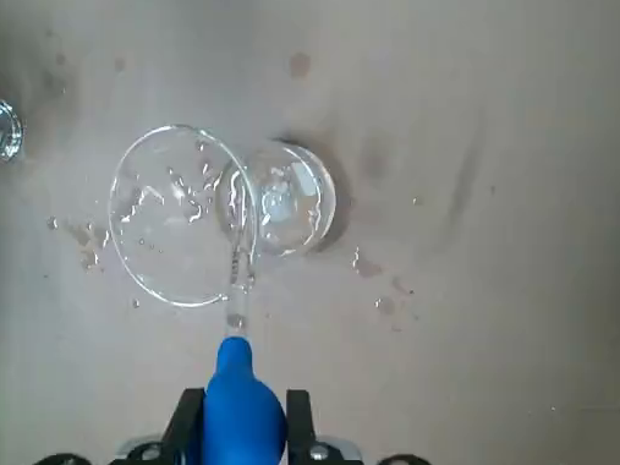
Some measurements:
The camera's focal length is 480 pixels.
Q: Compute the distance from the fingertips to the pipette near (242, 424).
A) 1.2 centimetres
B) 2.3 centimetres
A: B) 2.3 centimetres
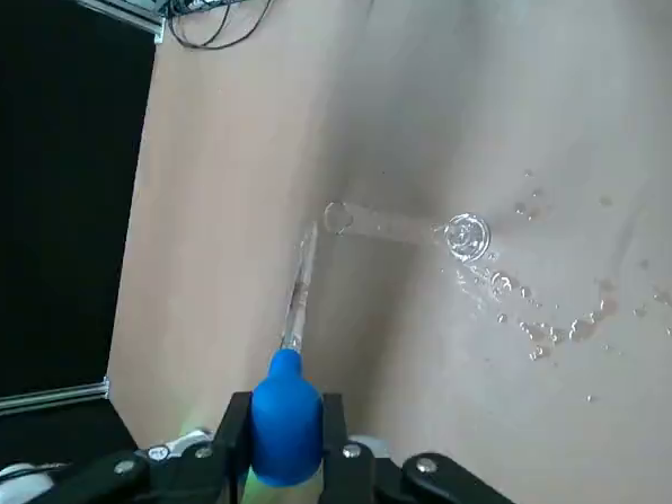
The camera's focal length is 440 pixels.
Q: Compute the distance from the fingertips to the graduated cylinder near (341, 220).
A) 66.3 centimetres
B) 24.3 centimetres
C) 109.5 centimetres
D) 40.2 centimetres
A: B) 24.3 centimetres
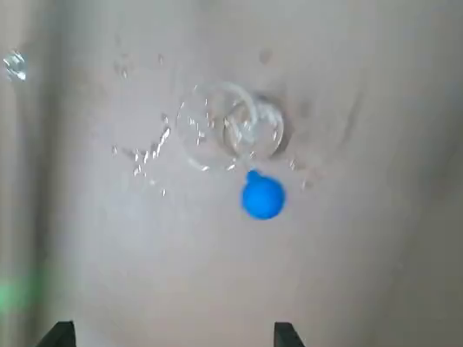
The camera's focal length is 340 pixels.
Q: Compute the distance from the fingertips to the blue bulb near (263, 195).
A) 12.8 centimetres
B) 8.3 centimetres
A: A) 12.8 centimetres
